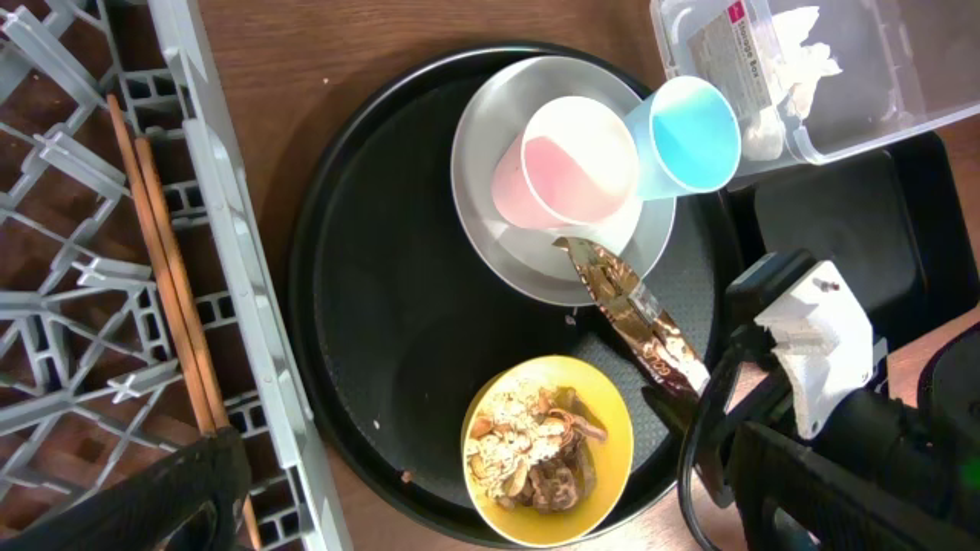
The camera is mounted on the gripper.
### If you covered the left half of this photo with your hand, would most of the light-blue cup still be visible?
yes

### A stop to keep the light-blue cup from being dragged toward the gripper should go on which side of the light-blue cup, right or left, in the camera's view?
left

